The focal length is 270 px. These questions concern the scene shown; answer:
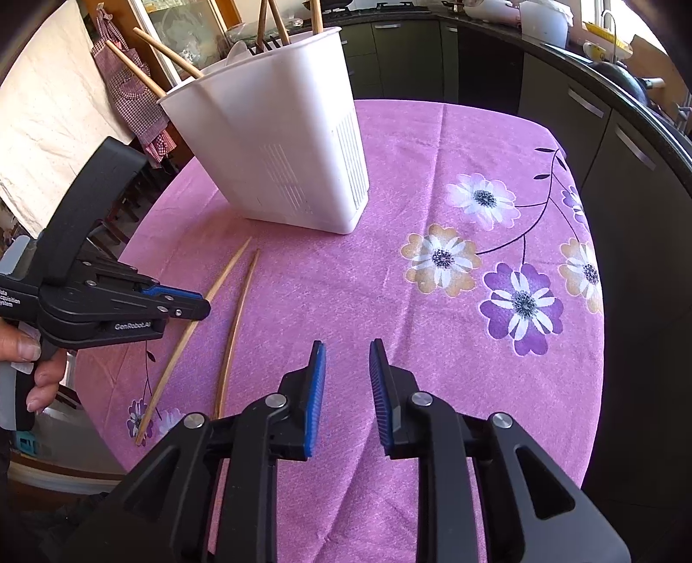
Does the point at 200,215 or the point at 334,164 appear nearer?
the point at 334,164

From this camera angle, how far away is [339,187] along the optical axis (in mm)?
177

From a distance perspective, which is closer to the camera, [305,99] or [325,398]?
[305,99]

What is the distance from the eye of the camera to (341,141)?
154 millimetres

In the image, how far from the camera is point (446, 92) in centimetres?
128.7

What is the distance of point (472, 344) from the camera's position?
161 millimetres

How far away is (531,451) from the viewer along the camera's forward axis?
0.049 m

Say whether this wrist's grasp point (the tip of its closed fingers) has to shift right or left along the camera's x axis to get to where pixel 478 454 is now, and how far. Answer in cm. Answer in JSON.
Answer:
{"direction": "right", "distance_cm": 4.1}

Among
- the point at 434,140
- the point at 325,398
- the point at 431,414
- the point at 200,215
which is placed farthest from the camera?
the point at 200,215

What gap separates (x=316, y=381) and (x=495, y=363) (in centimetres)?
12.7

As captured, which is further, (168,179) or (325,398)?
(168,179)

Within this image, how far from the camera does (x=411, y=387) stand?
0.283 feet

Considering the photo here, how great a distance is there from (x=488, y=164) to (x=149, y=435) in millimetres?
440

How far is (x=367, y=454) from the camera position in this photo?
5.59 inches

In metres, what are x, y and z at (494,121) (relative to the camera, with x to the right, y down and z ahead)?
(0.213, -0.232, 0.279)

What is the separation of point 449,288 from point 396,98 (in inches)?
69.03

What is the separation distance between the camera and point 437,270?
0.192 meters

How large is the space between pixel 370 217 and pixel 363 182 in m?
0.033

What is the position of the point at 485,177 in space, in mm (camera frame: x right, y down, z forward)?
(145, -111, 229)

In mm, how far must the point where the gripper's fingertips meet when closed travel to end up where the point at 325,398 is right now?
54

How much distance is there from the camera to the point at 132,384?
0.199 meters

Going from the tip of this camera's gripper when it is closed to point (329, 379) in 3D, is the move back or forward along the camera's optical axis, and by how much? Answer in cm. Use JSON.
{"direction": "forward", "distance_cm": 4.2}

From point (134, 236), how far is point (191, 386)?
0.983ft

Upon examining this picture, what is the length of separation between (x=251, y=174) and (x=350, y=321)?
13.7 centimetres

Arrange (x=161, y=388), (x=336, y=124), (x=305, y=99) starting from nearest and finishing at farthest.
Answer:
(x=305, y=99) → (x=336, y=124) → (x=161, y=388)

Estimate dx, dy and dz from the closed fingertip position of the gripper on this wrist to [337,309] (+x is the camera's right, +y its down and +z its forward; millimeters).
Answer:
(-6, -19, 66)

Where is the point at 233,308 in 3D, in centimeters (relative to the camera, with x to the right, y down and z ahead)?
(-9.5, 1.9, 21.6)
